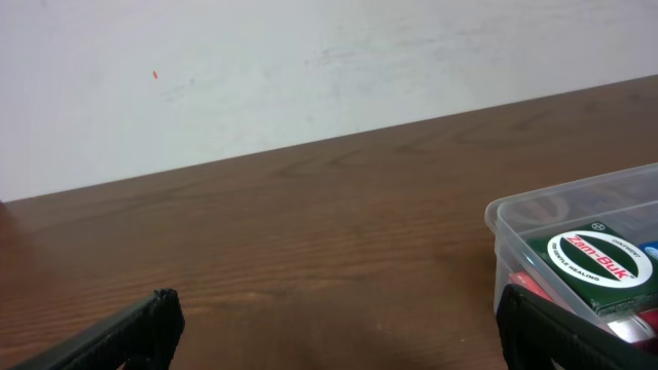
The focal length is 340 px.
Q: Tell me the along-axis distance from the gripper's tips to the green box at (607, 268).
A: About 9.6 cm
Q: how far is the green box off the gripper centerline, left or right?
A: Right 17.7 cm
